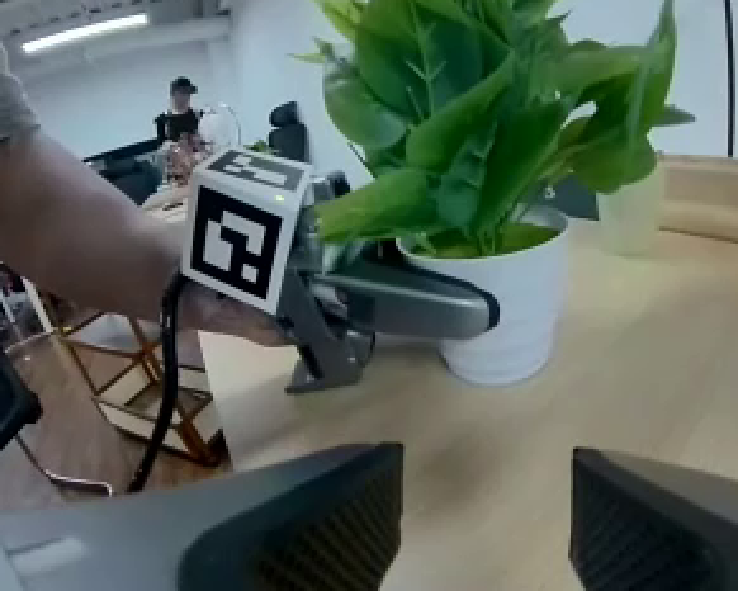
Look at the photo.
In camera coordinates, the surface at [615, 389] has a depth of 192 millimetres.
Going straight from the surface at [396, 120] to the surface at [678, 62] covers 832 millimetres.
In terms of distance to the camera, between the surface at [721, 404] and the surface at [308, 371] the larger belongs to the surface at [308, 371].
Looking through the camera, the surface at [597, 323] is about 252 millimetres away.
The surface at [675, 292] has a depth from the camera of 249 millimetres.
